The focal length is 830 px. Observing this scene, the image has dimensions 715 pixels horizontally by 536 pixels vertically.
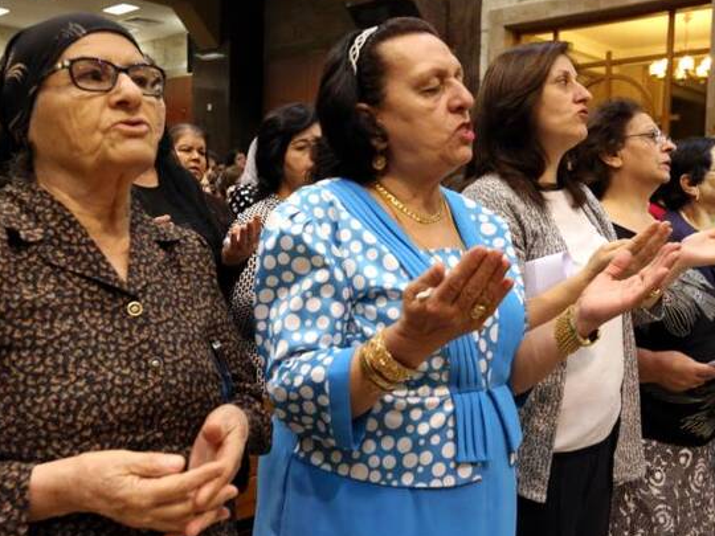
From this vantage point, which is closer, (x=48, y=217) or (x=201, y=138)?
(x=48, y=217)

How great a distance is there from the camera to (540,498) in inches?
75.1

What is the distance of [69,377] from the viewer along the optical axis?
1073 mm

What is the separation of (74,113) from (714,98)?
665 cm

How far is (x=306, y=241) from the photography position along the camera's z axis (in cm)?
141

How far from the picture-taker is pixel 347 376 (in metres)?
1.29

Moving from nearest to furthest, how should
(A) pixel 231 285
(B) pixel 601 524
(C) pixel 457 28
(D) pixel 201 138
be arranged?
(B) pixel 601 524, (A) pixel 231 285, (D) pixel 201 138, (C) pixel 457 28

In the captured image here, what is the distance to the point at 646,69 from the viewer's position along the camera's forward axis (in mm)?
7621

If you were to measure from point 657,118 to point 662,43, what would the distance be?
682 mm

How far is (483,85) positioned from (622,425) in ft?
3.20

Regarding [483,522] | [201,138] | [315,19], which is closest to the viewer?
[483,522]

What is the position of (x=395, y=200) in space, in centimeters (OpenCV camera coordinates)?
(7, -13, 161)

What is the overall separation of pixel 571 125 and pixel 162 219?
1.08 m

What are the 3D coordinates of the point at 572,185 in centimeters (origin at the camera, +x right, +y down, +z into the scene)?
(58, -22, 228)

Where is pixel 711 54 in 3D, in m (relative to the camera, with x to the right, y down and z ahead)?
(2.88, -1.74, 6.90)

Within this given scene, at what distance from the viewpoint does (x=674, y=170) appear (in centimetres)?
328

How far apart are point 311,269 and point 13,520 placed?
614mm

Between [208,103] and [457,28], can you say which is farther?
[208,103]

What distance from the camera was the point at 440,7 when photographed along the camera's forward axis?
327 inches

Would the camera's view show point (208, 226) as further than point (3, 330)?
Yes

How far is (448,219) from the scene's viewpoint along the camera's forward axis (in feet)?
5.54

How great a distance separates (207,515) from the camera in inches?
44.2

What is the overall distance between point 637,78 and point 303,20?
4.34 metres
